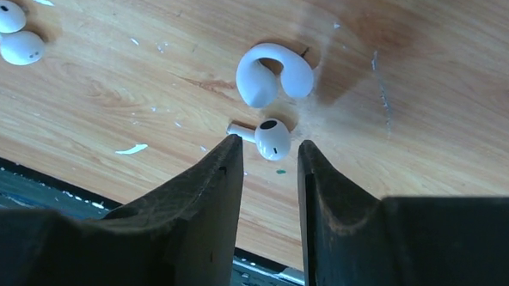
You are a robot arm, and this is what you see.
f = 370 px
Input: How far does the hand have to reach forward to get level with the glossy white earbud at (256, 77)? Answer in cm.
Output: Still 0.8 cm.
